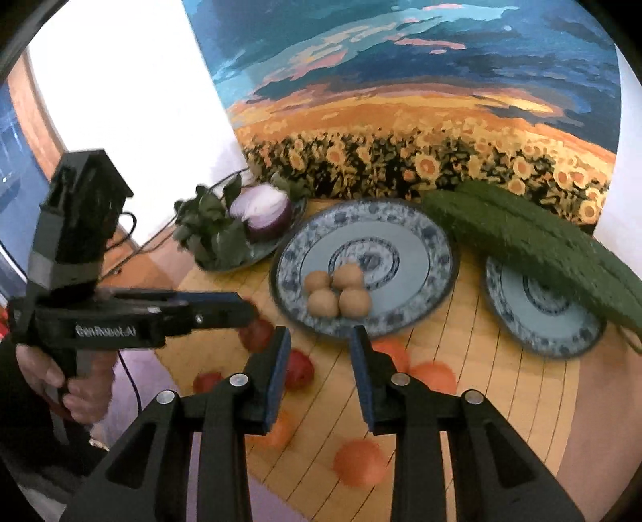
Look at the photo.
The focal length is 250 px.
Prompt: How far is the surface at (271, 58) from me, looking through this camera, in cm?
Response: Roughly 20.2 centimetres from the viewpoint.

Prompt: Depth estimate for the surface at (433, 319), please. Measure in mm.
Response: Roughly 179 millimetres.

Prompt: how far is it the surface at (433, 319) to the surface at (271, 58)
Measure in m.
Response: 0.316 metres or so.

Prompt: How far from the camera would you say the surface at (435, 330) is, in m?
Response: The camera is 0.172 metres from the surface at (435, 330).

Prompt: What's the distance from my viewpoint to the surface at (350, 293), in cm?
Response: That's 18.2 centimetres.

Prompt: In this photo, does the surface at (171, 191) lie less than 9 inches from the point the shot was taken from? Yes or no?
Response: no

